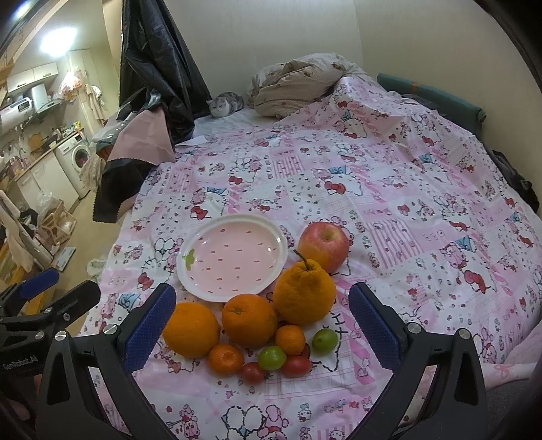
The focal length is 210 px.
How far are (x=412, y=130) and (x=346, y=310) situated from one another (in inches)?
24.09

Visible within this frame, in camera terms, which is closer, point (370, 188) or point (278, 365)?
point (278, 365)

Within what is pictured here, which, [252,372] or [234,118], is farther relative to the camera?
[234,118]

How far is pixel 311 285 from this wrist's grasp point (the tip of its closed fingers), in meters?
0.12

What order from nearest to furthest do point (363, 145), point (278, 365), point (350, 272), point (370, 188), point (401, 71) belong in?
point (278, 365) < point (350, 272) < point (370, 188) < point (363, 145) < point (401, 71)

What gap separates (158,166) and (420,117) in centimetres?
94.2

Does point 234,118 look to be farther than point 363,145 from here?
Yes

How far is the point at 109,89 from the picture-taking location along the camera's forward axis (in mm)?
2092

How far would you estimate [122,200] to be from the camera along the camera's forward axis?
0.55m

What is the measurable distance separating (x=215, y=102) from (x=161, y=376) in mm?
1392

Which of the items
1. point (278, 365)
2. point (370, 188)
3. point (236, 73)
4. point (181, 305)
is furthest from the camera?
point (236, 73)

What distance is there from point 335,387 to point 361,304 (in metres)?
0.19

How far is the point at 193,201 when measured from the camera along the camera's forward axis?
20.69 inches

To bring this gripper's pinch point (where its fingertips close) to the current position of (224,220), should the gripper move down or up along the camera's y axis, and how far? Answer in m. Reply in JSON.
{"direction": "up", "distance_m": 0.046}

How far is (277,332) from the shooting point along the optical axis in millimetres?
238

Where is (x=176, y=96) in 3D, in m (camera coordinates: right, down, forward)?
(-0.363, -0.540, 0.706)

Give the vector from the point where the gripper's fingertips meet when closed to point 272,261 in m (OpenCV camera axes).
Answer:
(0.016, 0.026, 0.227)

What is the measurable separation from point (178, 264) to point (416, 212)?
487 mm

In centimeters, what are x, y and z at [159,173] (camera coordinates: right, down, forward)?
(-35.1, -17.6, 63.2)

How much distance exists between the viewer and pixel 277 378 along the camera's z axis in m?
0.21

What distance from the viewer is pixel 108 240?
120.8 cm

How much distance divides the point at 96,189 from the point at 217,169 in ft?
2.09

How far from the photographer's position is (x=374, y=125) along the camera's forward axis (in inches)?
23.56

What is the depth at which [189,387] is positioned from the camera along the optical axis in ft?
0.67

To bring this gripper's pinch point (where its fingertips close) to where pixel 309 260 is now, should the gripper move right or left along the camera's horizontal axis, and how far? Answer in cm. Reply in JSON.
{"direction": "right", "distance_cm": 5.5}

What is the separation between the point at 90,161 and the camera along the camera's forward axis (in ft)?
2.31

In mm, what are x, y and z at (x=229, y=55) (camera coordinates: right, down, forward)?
(-249, -1260, 1160)
